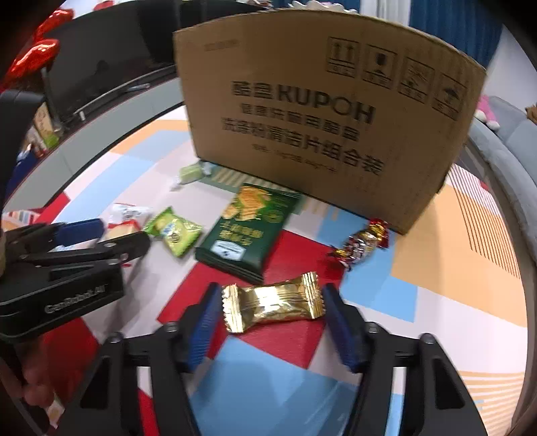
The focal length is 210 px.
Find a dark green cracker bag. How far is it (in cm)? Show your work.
Location: (248, 231)
Endpoints: (220, 215), (277, 240)
Apparent size = √((277 − 220)² + (240 − 215)²) = 62 px
Physical size ≈ 4.6 cm
Depth = focal length × physical size / apparent size = 210 × 4.6 / 62 = 15.6 cm
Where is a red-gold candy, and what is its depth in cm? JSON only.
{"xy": [363, 242], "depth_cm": 12.9}
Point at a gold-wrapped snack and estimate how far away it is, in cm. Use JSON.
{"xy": [274, 302], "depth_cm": 11.3}
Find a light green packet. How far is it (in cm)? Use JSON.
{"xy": [173, 231], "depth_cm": 14.2}
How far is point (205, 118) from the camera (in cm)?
16.6
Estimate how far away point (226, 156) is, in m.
0.19
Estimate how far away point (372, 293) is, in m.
0.12
